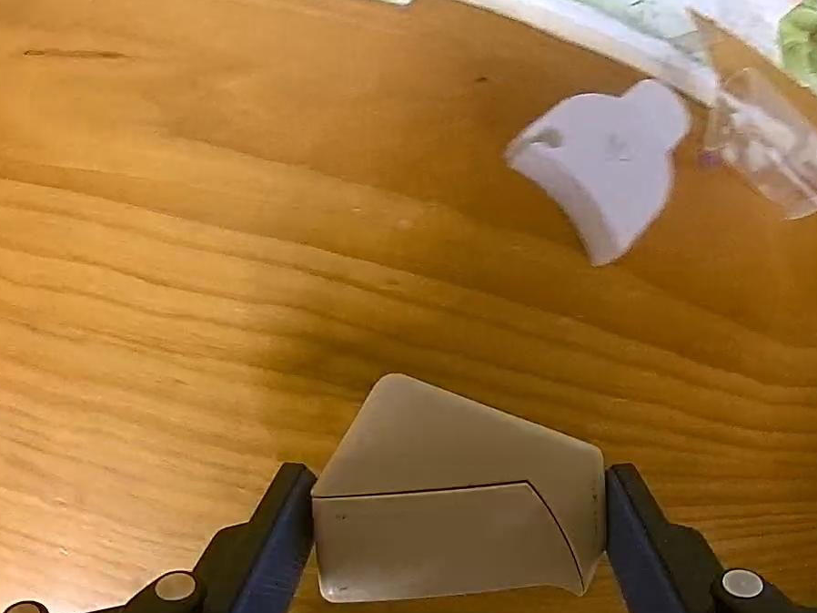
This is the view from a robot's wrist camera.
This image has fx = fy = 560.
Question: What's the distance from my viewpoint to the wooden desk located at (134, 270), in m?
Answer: 0.156

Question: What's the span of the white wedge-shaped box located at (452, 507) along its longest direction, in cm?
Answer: 5.7

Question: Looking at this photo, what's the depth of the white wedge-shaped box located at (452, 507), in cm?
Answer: 10.1

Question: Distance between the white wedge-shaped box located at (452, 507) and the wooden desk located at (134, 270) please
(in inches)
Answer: 5.0

